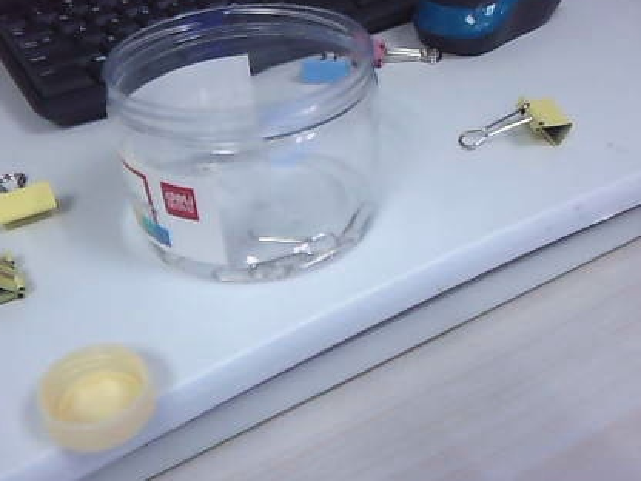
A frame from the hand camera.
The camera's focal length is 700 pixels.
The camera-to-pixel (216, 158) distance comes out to 23cm.
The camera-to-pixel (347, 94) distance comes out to 24cm.
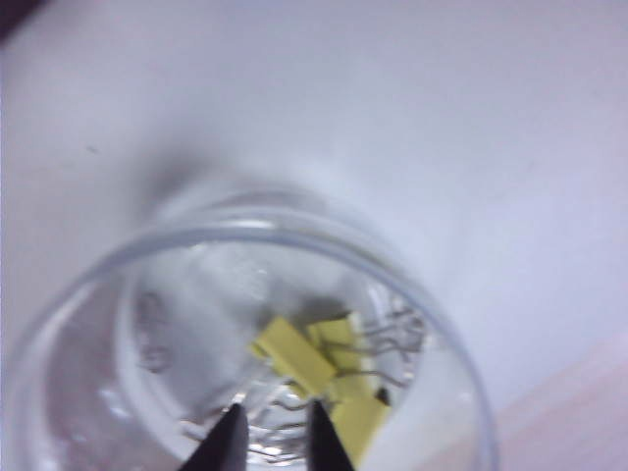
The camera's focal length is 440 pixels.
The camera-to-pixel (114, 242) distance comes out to 14cm.
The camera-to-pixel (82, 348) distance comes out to 15cm.
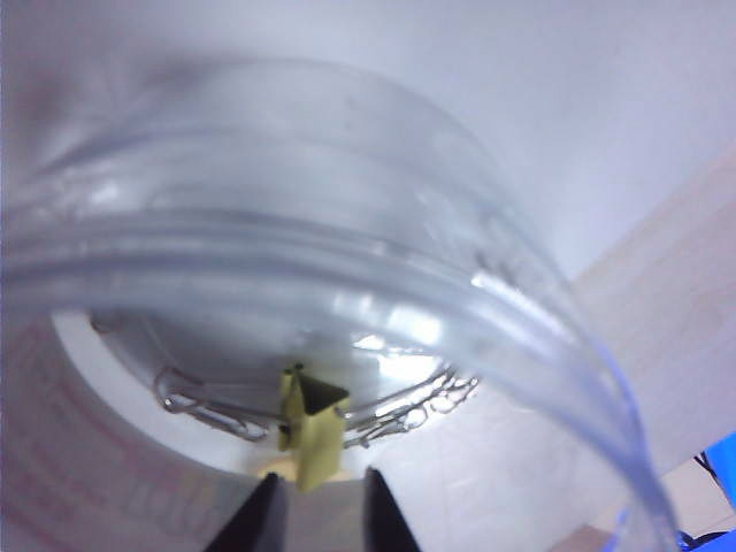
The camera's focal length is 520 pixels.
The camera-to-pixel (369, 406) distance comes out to 13cm.
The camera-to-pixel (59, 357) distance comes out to 12cm.
